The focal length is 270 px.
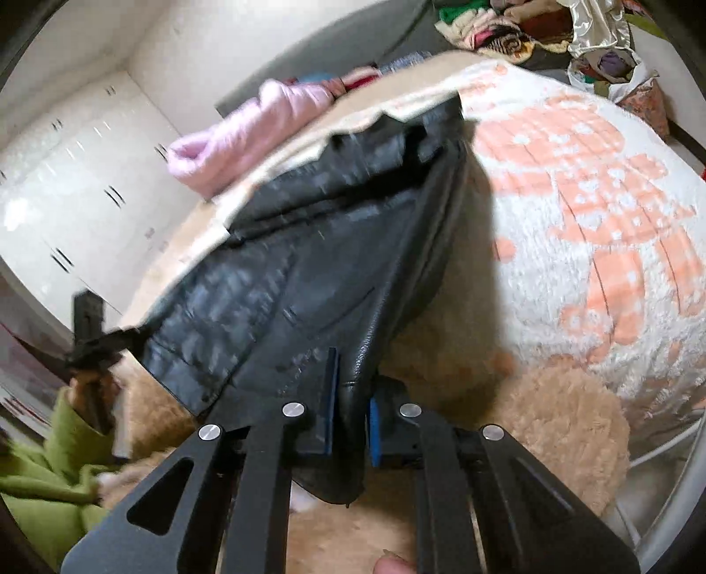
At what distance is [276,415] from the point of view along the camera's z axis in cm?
7.6

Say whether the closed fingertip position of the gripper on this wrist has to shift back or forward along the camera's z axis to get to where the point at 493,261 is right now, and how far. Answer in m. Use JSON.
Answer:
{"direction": "forward", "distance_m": 0.060}

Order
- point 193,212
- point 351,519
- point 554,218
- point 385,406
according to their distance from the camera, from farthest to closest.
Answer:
point 193,212 > point 554,218 > point 351,519 > point 385,406

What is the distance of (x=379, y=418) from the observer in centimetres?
8.0

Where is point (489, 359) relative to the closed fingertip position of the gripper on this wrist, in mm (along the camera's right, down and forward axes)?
(86, 6, 22)

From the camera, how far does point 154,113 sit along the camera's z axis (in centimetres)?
190.8

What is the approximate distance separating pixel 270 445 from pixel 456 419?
11.8 centimetres

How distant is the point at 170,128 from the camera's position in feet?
6.940

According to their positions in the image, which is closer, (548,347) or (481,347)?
(548,347)

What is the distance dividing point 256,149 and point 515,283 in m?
1.269

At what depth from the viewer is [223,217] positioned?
695mm

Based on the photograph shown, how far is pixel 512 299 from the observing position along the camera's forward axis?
165 mm

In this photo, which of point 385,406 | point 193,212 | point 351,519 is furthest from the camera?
point 193,212

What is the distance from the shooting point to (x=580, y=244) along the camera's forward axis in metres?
0.151

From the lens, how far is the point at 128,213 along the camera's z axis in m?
1.781

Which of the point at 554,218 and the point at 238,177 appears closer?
the point at 554,218

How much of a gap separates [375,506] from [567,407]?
0.417ft

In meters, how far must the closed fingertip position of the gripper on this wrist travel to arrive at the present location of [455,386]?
0.071

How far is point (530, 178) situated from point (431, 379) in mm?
216

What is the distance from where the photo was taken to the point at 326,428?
0.076 meters

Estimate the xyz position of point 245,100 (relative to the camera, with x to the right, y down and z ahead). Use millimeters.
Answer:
(-937, -1673, 1816)

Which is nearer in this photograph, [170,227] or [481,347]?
[481,347]

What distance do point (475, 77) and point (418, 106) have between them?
0.219m

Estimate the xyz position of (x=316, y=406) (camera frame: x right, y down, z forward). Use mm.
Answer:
(-12, 39, 85)

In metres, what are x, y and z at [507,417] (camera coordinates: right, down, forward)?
(0.089, 0.072, 0.124)

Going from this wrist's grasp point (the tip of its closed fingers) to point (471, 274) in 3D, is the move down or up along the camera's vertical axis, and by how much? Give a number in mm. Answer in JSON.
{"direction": "up", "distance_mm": 49}

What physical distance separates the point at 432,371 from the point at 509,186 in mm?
194
